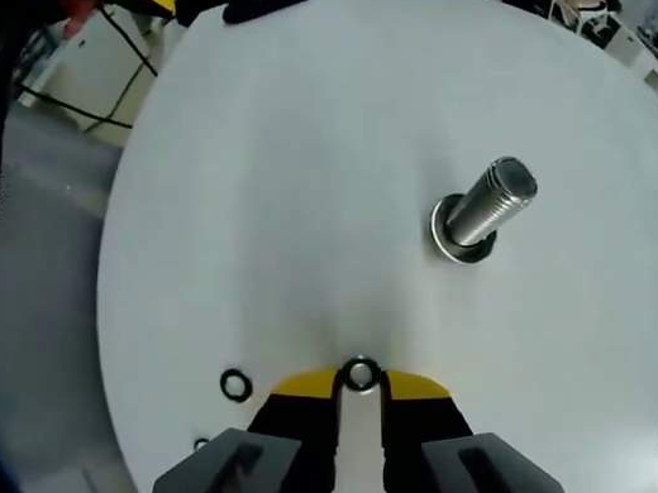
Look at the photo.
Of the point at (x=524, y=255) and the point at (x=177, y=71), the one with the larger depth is the point at (x=177, y=71).
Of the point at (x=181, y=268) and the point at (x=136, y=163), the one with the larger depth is the point at (x=136, y=163).
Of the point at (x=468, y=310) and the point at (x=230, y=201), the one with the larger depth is the point at (x=230, y=201).
